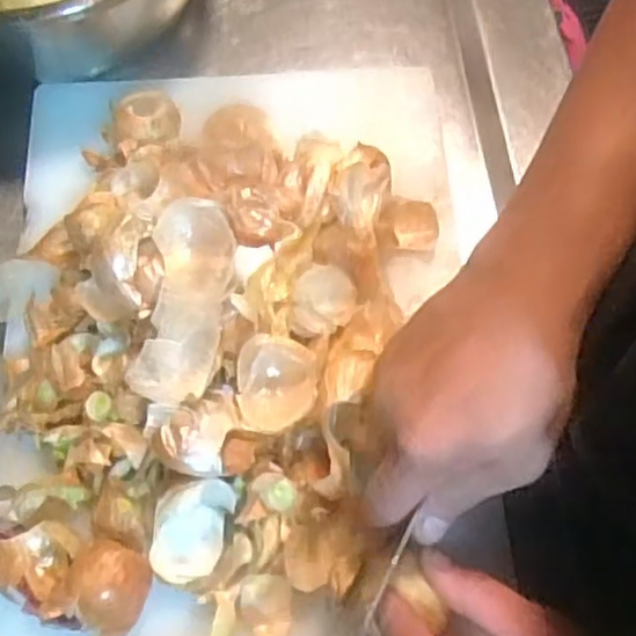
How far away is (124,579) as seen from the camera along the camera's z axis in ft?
1.352

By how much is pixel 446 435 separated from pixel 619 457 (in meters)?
0.069

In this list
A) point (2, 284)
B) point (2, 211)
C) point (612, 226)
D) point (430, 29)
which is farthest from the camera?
point (430, 29)

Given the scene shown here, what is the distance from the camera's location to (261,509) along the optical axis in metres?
0.442

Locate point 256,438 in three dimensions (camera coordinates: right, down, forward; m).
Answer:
(-0.034, 0.065, 0.429)

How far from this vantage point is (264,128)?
534 millimetres

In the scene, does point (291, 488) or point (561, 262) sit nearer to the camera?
point (561, 262)

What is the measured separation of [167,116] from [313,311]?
0.586 feet

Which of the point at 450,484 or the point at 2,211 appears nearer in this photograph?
the point at 450,484

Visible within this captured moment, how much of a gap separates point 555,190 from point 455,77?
0.248m

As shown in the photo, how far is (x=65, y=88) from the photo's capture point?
56.4 centimetres

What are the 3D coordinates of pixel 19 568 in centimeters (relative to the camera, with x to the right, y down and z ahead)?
(-16.6, 13.8, 43.2)

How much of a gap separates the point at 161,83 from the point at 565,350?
1.172ft

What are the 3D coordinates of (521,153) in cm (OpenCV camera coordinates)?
(15.2, -12.3, 58.2)

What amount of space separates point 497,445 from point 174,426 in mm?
161

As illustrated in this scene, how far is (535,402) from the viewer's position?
13.88 inches

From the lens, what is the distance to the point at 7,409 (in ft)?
1.522

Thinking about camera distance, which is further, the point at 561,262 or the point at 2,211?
the point at 2,211

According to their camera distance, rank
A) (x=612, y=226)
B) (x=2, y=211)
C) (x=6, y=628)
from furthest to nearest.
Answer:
(x=2, y=211), (x=6, y=628), (x=612, y=226)

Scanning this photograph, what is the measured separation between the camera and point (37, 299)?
48.7cm

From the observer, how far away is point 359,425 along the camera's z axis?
1.499 feet

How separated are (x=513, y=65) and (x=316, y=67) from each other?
14.9 cm

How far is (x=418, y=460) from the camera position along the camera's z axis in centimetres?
35.6
